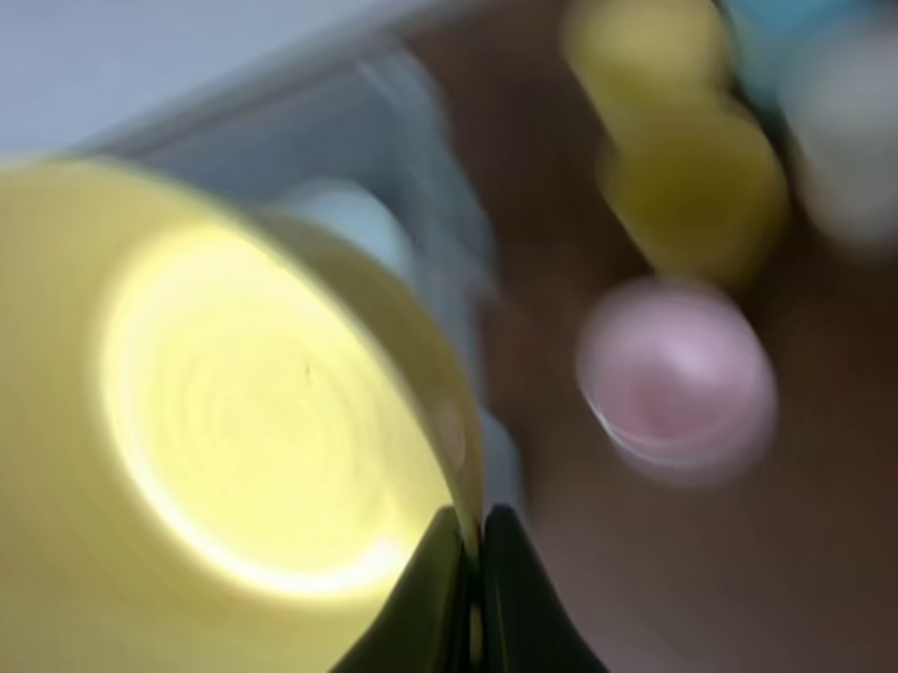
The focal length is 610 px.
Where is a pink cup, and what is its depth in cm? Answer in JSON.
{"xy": [680, 376], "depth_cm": 32.3}
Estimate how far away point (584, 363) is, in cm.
37.5
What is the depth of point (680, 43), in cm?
32.7
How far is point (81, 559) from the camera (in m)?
0.135
